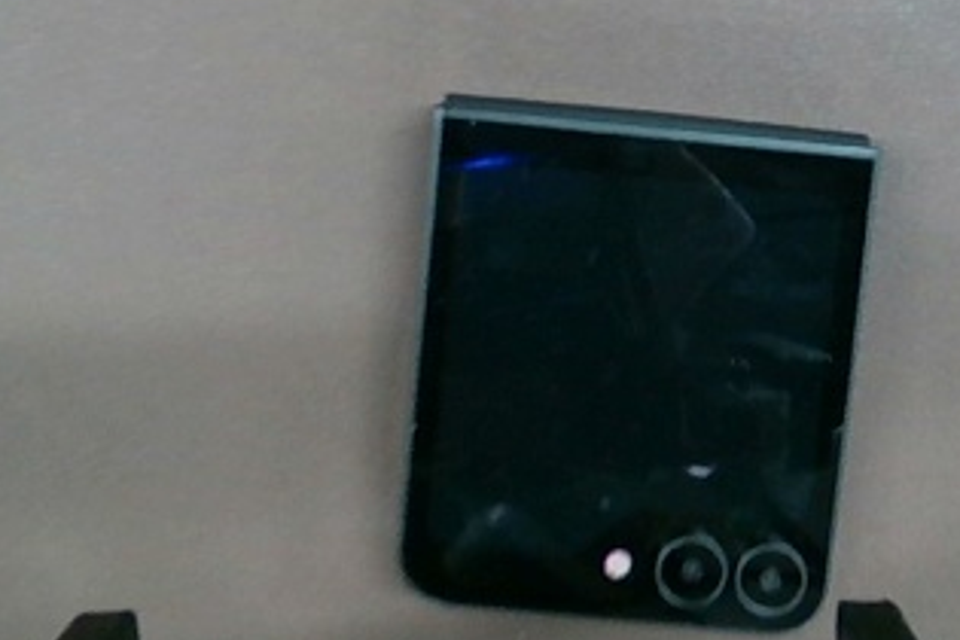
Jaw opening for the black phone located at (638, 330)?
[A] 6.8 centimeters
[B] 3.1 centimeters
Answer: [A]
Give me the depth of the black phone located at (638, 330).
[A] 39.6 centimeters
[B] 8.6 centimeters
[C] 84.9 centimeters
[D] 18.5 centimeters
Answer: [D]
